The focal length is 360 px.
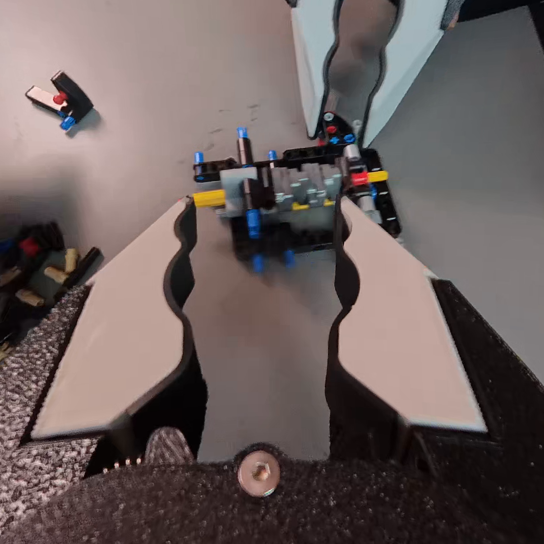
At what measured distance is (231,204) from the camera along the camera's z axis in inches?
6.89

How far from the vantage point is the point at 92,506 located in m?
0.052

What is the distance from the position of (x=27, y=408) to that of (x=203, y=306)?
11.8 centimetres

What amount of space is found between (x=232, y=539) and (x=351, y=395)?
3.4cm

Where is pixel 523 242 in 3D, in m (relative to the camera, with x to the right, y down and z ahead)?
(0.140, -0.018, 0.200)

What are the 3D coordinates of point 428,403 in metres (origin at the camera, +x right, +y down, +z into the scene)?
(0.028, 0.023, 0.067)

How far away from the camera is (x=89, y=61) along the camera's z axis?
0.232m

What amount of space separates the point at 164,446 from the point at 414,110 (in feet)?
0.790

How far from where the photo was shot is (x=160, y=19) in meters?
0.247

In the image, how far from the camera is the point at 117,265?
0.323ft

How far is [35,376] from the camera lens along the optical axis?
0.235ft

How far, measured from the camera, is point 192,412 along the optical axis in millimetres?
162

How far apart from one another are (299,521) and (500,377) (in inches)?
1.86

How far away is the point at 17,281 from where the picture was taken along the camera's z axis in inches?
7.07

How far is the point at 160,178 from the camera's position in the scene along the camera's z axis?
0.206 metres

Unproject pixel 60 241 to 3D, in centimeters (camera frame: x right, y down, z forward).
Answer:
(-10.9, -1.7, 18.8)
